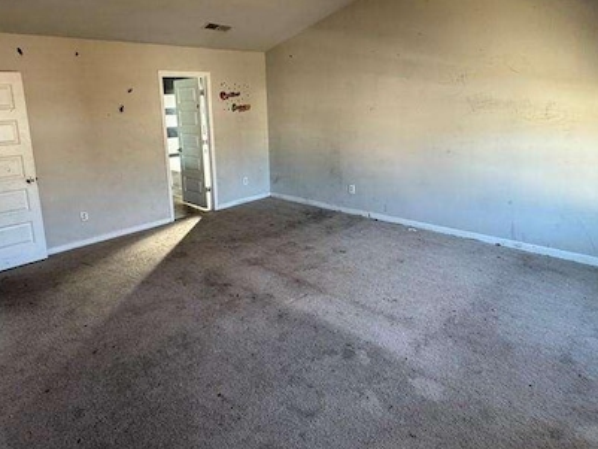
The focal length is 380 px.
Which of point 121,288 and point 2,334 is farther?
point 121,288

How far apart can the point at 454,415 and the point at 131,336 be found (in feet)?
6.48

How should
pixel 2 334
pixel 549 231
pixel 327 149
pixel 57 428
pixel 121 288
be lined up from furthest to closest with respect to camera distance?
pixel 327 149 → pixel 549 231 → pixel 121 288 → pixel 2 334 → pixel 57 428

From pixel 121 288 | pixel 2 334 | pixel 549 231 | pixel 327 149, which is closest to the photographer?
pixel 2 334

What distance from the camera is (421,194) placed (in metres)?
4.66

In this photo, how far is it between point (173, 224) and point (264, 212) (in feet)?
4.22

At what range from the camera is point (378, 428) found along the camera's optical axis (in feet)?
6.57

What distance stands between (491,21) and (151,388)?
13.7 feet

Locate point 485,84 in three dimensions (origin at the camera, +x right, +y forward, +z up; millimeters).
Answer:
(1839, 3875, 1438)

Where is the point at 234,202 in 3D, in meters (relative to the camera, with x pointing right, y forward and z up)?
(-1.03, 5.83, 0.39)

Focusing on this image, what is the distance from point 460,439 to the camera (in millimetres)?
1970

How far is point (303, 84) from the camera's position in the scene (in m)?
5.32

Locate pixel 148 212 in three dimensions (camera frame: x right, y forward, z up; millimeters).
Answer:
(-1979, 4776, 181)

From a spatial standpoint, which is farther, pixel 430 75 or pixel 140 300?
pixel 430 75

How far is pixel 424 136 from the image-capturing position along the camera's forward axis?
14.5ft

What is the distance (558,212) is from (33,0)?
5.08m

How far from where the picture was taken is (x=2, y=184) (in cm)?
342

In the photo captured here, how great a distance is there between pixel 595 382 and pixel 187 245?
3.48 m

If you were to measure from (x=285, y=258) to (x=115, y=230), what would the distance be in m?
2.20

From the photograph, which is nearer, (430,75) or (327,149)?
(430,75)

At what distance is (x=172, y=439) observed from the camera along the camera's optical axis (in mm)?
1882

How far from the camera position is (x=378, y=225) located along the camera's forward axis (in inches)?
192

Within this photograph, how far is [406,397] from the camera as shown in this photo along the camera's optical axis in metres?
2.20
